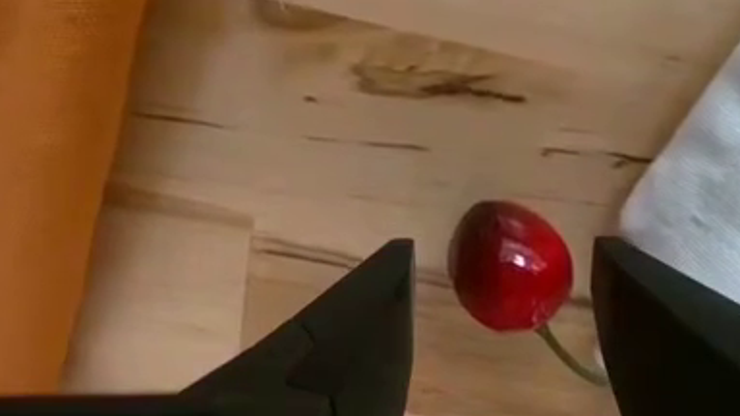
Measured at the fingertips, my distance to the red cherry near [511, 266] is 0.4 cm.
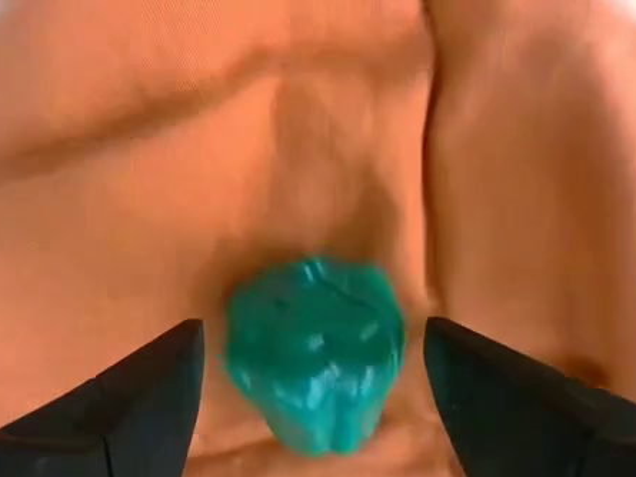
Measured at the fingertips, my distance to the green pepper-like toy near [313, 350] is 0.4 cm.
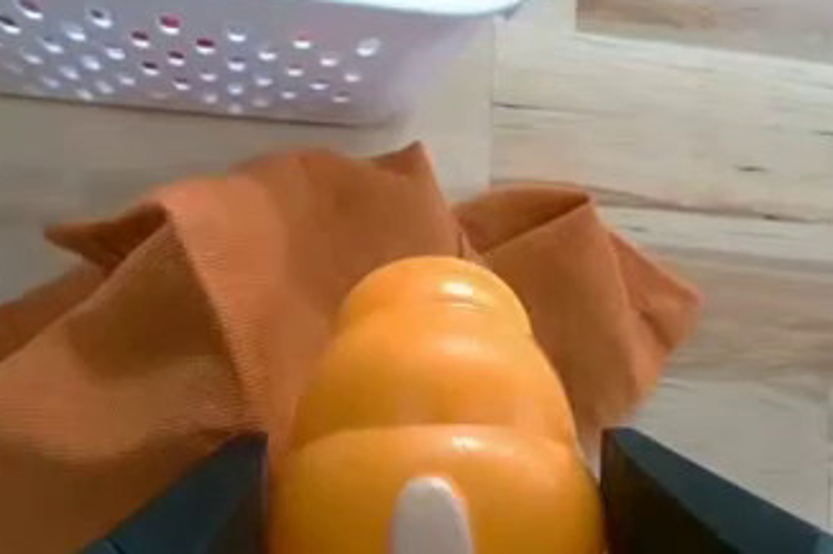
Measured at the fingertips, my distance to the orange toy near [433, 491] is 2.2 cm.
